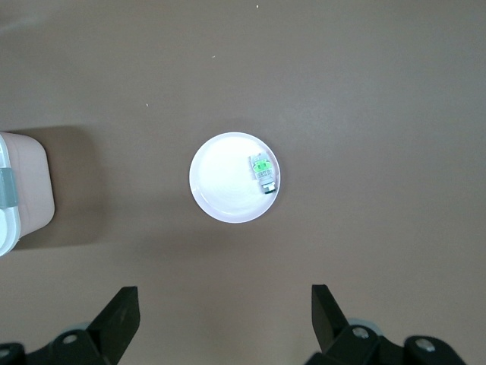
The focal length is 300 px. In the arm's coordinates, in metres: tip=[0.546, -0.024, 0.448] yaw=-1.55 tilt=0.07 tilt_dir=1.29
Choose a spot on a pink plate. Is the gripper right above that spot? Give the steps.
Pink plate: pixel (228, 182)
Where the gripper would land: (251, 191)
Error right in the picture ~ -0.046 m
Error up in the picture ~ 0.019 m
Picture right, in the arm's axes = (cos(yaw), sin(yaw)) = (cos(-1.55), sin(-1.55)) = (0.021, -1.000)
Picture up, in the arm's axes = (-sin(yaw), cos(yaw)) = (1.000, 0.021)
Move = error right * picture right + error up * picture up = -0.046 * (0.021, -1.000) + 0.019 * (1.000, 0.021) = (0.018, 0.046) m
New position = tip + move = (0.546, -0.024) + (0.018, 0.046) = (0.564, 0.022) m
Distance to move = sqrt(0.018**2 + 0.046**2) = 0.049 m
Lined up (within 0.02 m)? 0.049 >= 0.02, so no
